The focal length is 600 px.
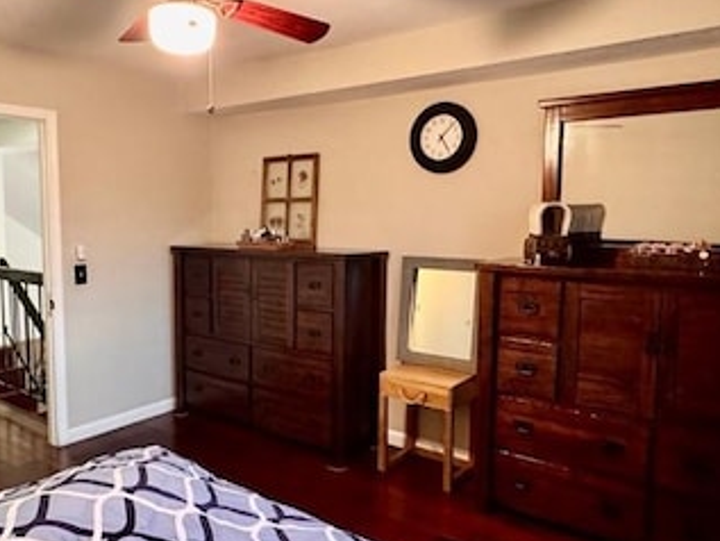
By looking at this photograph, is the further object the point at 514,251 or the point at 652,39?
the point at 514,251

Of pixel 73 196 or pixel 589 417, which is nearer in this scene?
pixel 589 417

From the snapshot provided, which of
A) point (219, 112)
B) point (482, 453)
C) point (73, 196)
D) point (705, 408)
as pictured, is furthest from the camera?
point (219, 112)

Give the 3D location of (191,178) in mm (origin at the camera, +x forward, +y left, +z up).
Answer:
(4363, 1291, 695)

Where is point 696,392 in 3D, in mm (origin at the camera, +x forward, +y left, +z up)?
(2508, -1290, -473)

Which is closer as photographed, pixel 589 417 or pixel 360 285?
pixel 589 417

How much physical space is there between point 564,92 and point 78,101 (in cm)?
281

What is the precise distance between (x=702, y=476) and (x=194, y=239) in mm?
3388

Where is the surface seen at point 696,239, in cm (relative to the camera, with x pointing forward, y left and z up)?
(284, -147, 14)

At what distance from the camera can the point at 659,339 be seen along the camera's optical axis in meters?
2.56

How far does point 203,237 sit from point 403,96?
6.17ft

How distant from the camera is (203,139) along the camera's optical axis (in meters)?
4.43

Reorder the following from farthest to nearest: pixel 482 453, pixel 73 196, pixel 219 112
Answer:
pixel 219 112, pixel 73 196, pixel 482 453

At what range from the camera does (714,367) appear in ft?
8.10

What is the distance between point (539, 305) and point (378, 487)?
51.4 inches

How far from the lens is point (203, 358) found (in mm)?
4106

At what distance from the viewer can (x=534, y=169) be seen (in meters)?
3.27

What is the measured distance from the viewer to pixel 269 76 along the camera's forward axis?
12.3ft

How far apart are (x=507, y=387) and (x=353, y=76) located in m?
1.89

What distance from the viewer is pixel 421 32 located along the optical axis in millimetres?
3210

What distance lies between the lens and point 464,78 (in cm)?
332

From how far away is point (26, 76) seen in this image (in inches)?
128

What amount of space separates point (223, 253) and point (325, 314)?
2.94ft
